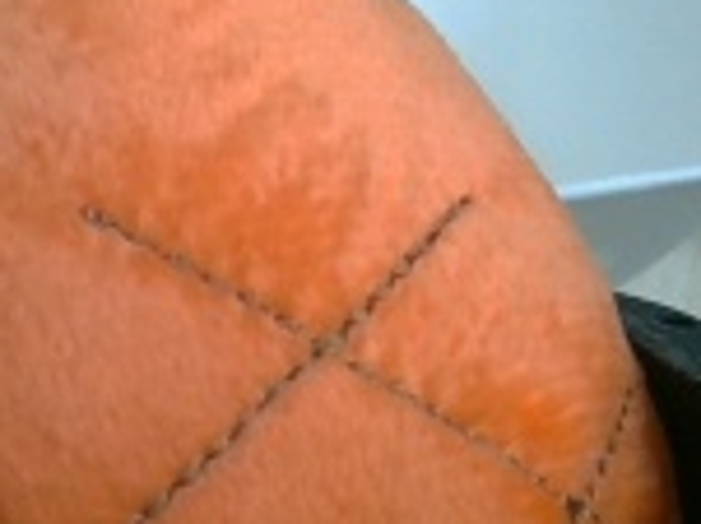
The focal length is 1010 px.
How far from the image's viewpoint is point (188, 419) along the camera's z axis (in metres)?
0.064

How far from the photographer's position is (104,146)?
0.067 m

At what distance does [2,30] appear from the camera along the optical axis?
0.069 meters

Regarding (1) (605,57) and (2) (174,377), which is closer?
(2) (174,377)

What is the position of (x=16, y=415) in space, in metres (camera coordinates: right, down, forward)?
(-0.021, 0.010, 0.062)

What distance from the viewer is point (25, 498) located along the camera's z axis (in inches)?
2.39

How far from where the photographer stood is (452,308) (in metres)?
0.073

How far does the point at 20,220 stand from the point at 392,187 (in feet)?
0.086

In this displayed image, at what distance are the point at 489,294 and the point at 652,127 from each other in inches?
8.01

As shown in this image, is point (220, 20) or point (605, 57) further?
point (605, 57)

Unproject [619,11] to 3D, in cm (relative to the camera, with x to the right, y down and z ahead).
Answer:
(6.6, -6.4, 28.3)

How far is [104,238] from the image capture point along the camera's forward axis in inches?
2.58

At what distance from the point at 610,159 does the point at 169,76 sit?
22.3cm

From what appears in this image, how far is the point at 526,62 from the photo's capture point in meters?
0.318

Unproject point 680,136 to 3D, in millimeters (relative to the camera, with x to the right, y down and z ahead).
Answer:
(73, -29, 257)

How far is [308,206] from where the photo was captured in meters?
0.070

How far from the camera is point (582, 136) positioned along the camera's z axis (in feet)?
0.958
